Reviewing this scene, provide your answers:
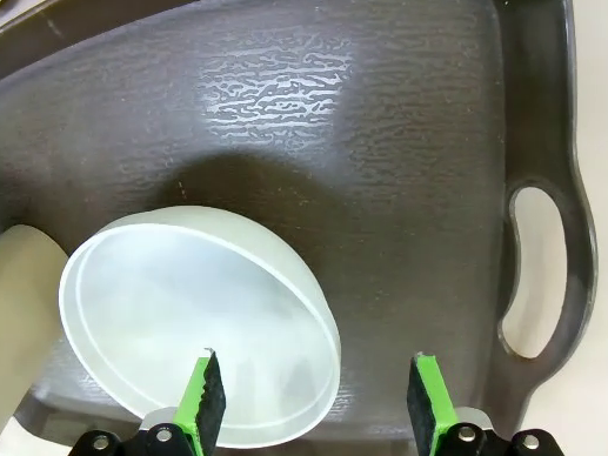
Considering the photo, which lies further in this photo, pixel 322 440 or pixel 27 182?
pixel 322 440

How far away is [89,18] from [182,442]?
0.151 metres

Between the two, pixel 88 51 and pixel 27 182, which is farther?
pixel 27 182

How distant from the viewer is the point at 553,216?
0.161 meters

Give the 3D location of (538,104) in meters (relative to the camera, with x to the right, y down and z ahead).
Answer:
(0.081, -0.044, 0.129)

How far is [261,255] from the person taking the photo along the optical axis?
12.3 centimetres

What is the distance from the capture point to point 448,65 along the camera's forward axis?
139mm

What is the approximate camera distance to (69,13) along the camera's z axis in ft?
0.431

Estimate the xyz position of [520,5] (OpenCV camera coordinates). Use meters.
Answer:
(0.072, -0.076, 0.117)

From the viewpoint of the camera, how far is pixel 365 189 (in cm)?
16.7

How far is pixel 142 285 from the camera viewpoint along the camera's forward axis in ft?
0.583

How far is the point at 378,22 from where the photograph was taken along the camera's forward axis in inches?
5.34

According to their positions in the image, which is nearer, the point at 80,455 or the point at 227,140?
the point at 80,455

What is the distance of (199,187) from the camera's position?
177 mm

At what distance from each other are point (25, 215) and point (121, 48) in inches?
4.48

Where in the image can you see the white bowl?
(198, 327)

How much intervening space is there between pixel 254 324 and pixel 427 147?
4.08 inches

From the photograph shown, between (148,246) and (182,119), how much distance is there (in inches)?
2.13
